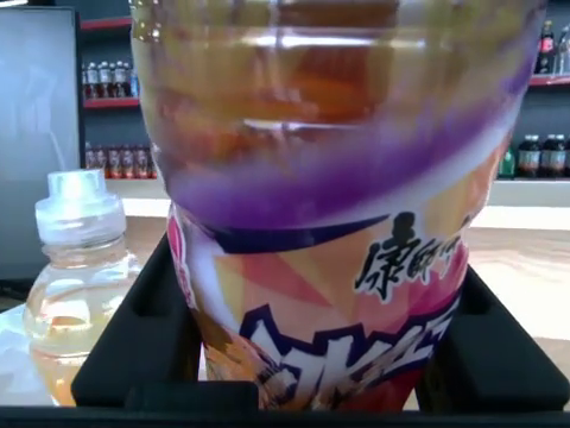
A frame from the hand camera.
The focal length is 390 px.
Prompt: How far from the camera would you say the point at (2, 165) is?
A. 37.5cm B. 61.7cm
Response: A

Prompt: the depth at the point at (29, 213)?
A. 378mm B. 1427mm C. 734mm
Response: A

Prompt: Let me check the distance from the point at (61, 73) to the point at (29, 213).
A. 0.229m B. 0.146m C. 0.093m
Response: B

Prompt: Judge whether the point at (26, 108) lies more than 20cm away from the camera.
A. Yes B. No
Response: A

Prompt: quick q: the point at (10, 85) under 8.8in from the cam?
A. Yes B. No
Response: B

